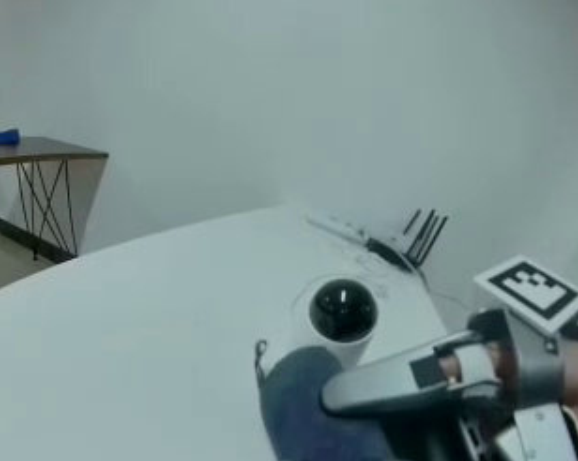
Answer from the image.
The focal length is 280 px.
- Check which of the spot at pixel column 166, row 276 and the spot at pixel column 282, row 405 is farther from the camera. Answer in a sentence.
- The spot at pixel column 166, row 276 lies farther out.
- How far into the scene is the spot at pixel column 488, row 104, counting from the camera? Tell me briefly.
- Roughly 38.0 in from the viewpoint.
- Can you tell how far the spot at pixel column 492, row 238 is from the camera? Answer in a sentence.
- I'd estimate 40.1 in.
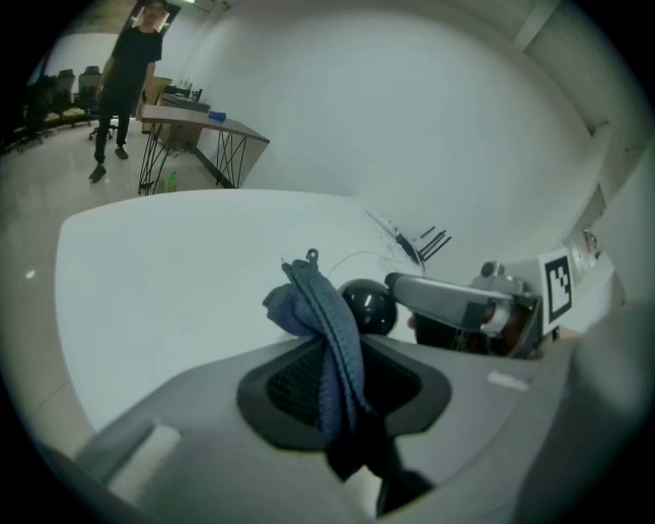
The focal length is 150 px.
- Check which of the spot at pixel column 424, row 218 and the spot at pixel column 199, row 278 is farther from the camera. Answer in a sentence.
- The spot at pixel column 424, row 218 lies farther out.
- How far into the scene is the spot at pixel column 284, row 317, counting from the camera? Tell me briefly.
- Roughly 4.1 in from the viewpoint.
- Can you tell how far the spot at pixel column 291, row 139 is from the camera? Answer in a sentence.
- I'd estimate 39.5 in.
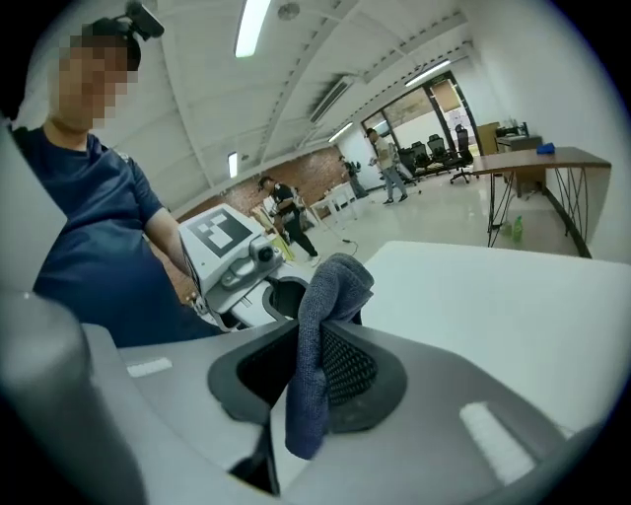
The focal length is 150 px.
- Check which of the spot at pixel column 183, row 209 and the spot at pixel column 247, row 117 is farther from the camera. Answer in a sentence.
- The spot at pixel column 183, row 209 lies farther out.
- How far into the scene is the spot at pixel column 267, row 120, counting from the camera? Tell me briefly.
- Roughly 99.1 in from the viewpoint.
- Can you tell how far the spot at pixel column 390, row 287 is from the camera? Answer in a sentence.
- I'd estimate 11.8 in.
